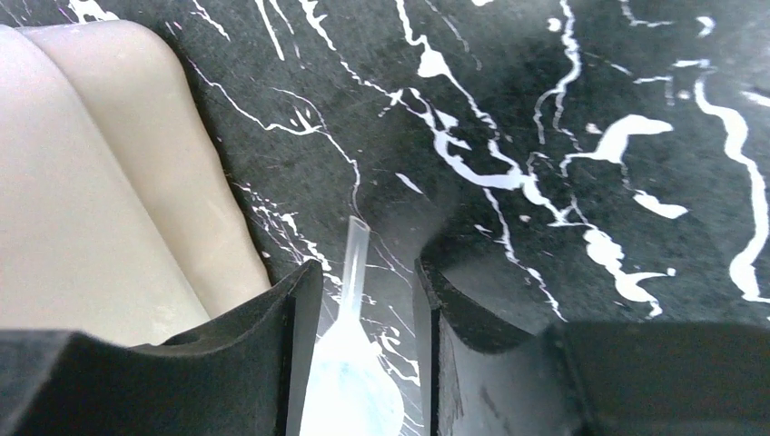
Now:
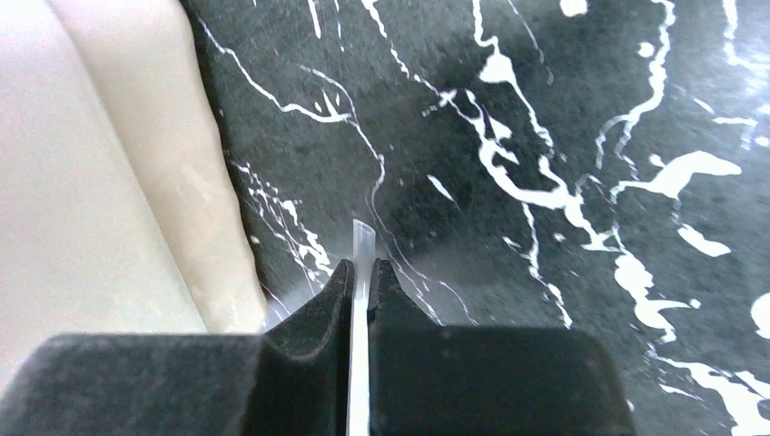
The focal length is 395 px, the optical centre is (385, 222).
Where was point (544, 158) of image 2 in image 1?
[492, 141]
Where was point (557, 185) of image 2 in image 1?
[511, 166]
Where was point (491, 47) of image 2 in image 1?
[422, 45]
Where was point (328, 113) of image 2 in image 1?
[303, 127]
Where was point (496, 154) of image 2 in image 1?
[449, 144]
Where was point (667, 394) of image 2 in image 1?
hidden
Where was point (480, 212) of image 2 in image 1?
[449, 202]
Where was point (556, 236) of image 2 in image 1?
[521, 217]
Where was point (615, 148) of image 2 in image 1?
[552, 122]
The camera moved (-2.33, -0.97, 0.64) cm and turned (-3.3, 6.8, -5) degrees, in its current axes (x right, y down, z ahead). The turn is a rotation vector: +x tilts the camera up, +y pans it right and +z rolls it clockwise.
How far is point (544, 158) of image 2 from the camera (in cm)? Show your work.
Same point in image 1: (492, 141)
Lens distortion: small
With the camera's turn undone = (492, 141) rotated by (3.3, -6.8, 5) degrees = (452, 127)
Disparity in x = 452 - 544 = -92 px
Pixels from centre = 452 - 385 = 67 px
Depth = (focal length · move right - pixels from centre · move ahead) / disparity = (395 · (-2.33) - 67 · 0.64) / (-92) = (-920.35 - 42.88) / (-92) = -963.23 / (-92) = 10.5 cm
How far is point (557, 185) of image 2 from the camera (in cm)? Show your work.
Same point in image 1: (511, 166)
Lens distortion: small
With the camera's turn undone = (511, 166) rotated by (3.3, -6.8, 5) degrees = (467, 154)
Disparity in x = 467 - 557 = -90 px
Pixels from centre = 467 - 385 = 82 px
Depth = (focal length · move right - pixels from centre · move ahead) / disparity = (395 · (-2.33) - 82 · 0.64) / (-90) = (-920.35 - 52.48) / (-90) = -972.83 / (-90) = 10.8 cm
